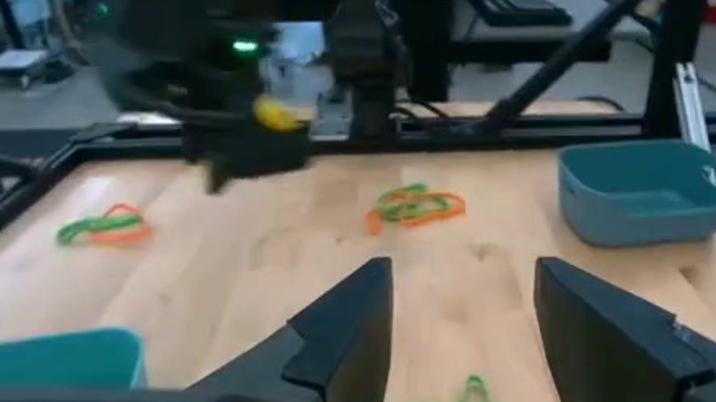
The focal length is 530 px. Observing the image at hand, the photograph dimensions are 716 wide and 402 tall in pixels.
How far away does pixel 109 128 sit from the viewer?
2.349ft

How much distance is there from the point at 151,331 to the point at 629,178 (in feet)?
1.513

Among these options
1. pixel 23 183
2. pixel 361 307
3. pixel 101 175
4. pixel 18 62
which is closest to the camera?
pixel 361 307

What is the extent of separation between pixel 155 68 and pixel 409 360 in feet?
0.800

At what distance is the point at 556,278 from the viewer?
0.298 ft

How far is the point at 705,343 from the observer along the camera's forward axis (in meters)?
0.064

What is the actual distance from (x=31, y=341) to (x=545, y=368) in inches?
12.28

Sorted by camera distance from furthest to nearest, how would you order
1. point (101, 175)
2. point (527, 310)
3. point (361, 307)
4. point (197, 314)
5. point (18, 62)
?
point (18, 62) > point (101, 175) > point (197, 314) > point (527, 310) > point (361, 307)

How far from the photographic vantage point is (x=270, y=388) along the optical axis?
0.192 ft

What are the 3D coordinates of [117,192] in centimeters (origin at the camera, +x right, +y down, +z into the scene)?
(-26.2, -0.9, 60.7)

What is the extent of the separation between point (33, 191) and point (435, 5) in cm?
65.8

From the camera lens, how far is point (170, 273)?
46.6 centimetres

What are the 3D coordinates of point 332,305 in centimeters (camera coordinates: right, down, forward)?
(-0.4, 1.6, 8.0)

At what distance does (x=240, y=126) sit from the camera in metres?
0.345

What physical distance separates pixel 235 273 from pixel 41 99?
3638 millimetres

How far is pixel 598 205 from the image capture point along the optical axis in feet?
1.396

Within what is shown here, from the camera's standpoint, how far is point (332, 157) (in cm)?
65.1

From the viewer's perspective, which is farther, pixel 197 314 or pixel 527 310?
pixel 197 314

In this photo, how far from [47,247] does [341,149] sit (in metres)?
0.319

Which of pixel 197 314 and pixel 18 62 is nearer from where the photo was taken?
pixel 197 314

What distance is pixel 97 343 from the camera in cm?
32.1

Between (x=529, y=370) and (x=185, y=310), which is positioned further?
(x=185, y=310)

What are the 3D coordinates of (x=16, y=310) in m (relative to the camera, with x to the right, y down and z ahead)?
(-0.264, 0.086, 0.438)
